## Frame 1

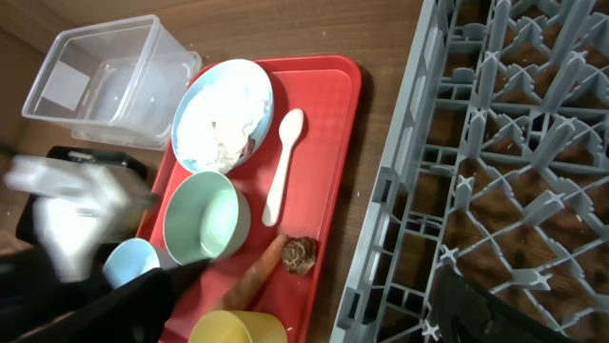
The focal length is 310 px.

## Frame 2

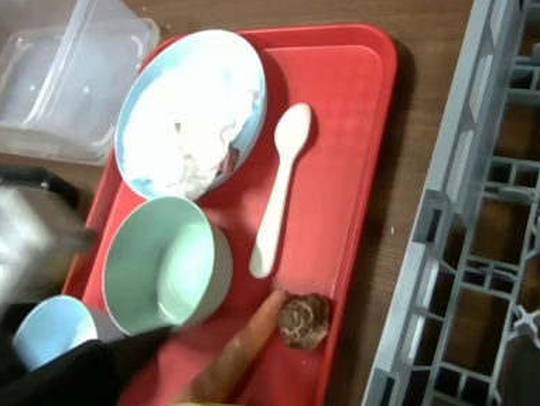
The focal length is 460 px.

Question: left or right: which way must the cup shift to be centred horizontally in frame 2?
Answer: right

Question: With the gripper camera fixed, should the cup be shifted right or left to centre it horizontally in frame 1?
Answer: right

